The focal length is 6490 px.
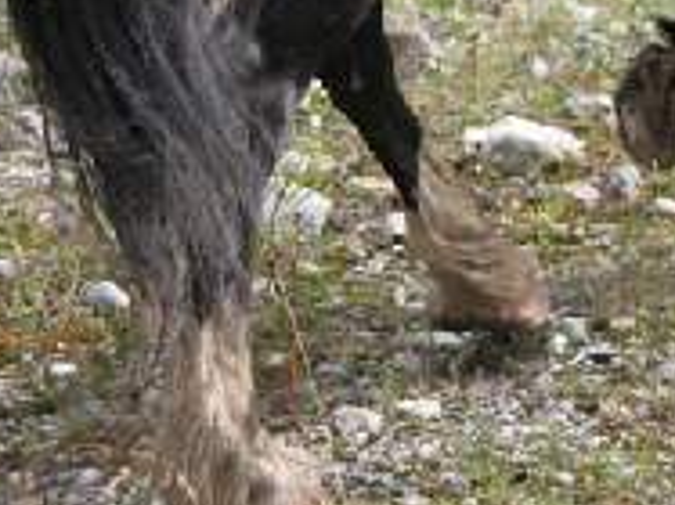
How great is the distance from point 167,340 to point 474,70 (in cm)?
623

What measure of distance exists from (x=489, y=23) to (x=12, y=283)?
3731 millimetres

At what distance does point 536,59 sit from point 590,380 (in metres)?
4.21

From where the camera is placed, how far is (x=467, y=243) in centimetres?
1169

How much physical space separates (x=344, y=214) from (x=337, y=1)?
4.08 metres

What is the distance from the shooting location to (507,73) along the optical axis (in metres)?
15.3

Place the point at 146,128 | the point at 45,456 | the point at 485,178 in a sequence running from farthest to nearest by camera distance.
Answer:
the point at 485,178 > the point at 45,456 > the point at 146,128

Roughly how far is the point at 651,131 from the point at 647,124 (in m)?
0.01

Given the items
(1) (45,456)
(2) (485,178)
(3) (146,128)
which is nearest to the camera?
(3) (146,128)

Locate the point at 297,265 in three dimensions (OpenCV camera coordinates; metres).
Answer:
(-0.08, 0.02, 12.72)

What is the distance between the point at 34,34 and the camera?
900cm

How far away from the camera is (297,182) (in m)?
13.5

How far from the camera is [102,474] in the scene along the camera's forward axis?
34.1 ft

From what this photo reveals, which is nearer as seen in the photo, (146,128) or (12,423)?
(146,128)

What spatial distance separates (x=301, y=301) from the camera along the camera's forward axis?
40.3ft

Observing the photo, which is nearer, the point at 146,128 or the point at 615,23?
the point at 146,128

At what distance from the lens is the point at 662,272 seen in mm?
12533

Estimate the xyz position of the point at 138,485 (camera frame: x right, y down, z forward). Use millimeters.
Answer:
(-311, 365, 10191)

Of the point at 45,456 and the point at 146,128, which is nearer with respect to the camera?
the point at 146,128

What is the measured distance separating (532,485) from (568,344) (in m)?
1.55

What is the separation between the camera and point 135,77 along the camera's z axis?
353 inches

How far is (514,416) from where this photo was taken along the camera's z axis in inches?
430

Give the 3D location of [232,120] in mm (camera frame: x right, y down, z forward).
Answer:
(-148, -186, 9166)
